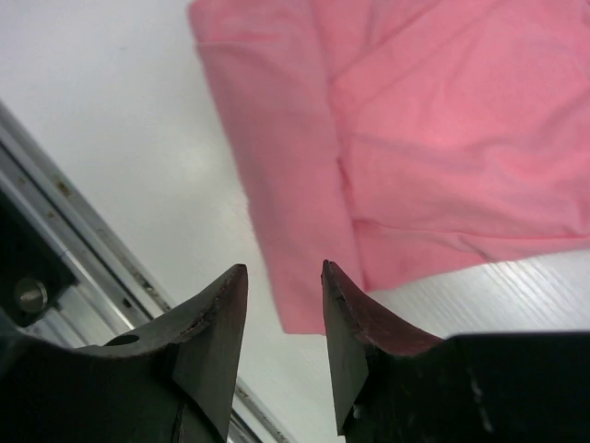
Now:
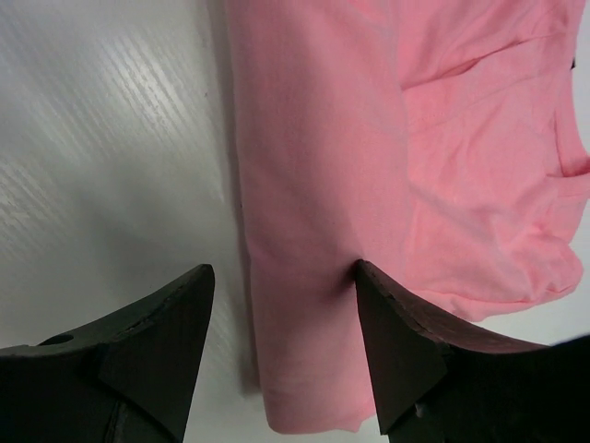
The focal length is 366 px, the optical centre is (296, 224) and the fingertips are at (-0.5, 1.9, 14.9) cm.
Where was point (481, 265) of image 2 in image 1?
[472, 199]
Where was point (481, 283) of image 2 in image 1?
[487, 218]
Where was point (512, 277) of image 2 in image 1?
[534, 208]
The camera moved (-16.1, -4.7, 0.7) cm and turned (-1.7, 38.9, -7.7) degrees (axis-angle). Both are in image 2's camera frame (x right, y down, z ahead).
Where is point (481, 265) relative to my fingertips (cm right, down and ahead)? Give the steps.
In image 1: (472, 199)
Lens distortion: small
Corrected for the turn = (472, 199) rotated by (1.7, -38.9, 7.7) degrees = (213, 196)
Shift in x = 213 - 481 = -268 px
Pixels from centre = 213 - 296 = -83 px
Depth = (focal length · move right - pixels from centre · move ahead) / shift = (366 · (-16.1) - (-83) · 0.7) / (-268) = (-5892.6 - (-58.1)) / (-268) = -5834.5 / (-268) = 21.8 cm
Right of the camera = (x - centre x) · depth / focal length = (481 - 296) · 21.8 / 366 = 11.0 cm
Down from the camera = (y - centre y) · depth / focal length = (265 - 224) · 21.8 / 366 = 2.4 cm
Offset = (right, down, depth) - fingertips = (11.0, 2.4, 21.8) - (-0.5, 1.9, 14.9) = (11.5, 0.5, 6.9) cm
Between the fingers? no
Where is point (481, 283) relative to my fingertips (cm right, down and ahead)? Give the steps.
In image 1: (487, 218)
Lens distortion: small
Corrected for the turn = (487, 218) rotated by (1.7, -38.9, 7.7) degrees = (223, 215)
Shift in x = 223 - 481 = -258 px
Pixels from centre = 223 - 296 = -73 px
Depth = (focal length · move right - pixels from centre · move ahead) / shift = (366 · (-16.1) - (-73) · 0.7) / (-258) = (-5892.6 - (-51.1)) / (-258) = -5841.5 / (-258) = 22.6 cm
Right of the camera = (x - centre x) · depth / focal length = (481 - 296) · 22.6 / 366 = 11.4 cm
Down from the camera = (y - centre y) · depth / focal length = (283 - 224) · 22.6 / 366 = 3.6 cm
Offset = (right, down, depth) - fingertips = (11.4, 3.6, 22.6) - (-0.5, 1.9, 14.9) = (11.9, 1.7, 7.7) cm
Between the fingers? no
